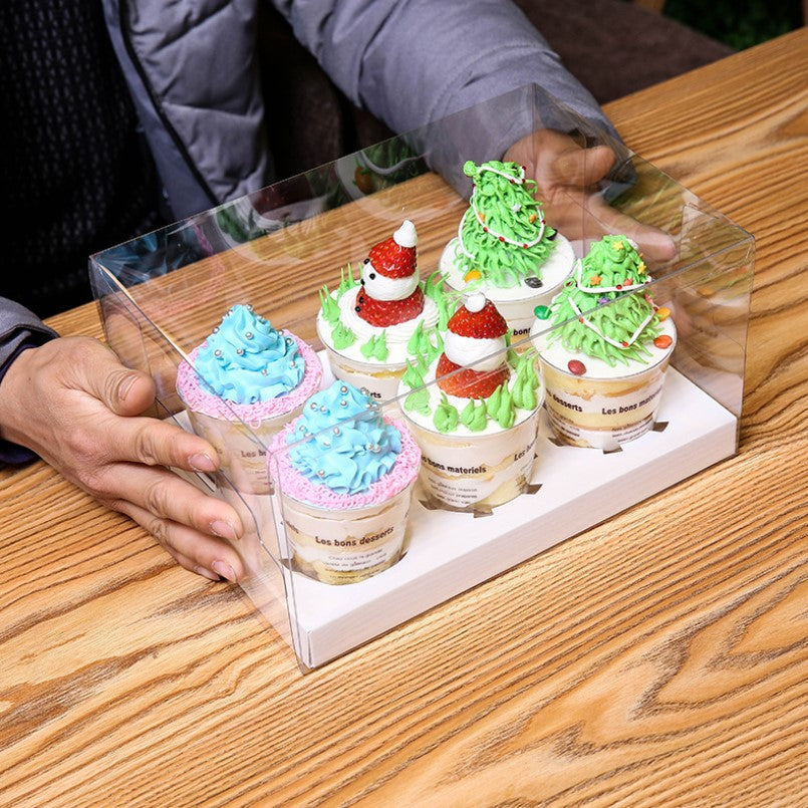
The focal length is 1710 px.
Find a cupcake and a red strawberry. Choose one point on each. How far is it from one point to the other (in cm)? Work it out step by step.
Cupcake: at (604, 348), depth ≈ 80.9 cm
Red strawberry: at (469, 379), depth ≈ 77.4 cm
Gap in the image plane ≈ 6.7 cm
Depth gap = 80.9 − 77.4 = 3.5 cm
Straight-line distance = √(gap in the image plane² + depth gap²) = √(6.7² + 3.5²) = 7.6 cm
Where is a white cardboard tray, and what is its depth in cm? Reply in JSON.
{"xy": [514, 525], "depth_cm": 79.6}
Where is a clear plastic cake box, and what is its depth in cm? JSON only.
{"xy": [336, 237], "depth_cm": 90.3}
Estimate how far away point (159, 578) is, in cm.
80.8
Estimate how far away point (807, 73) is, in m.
1.12
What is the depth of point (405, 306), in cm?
83.3
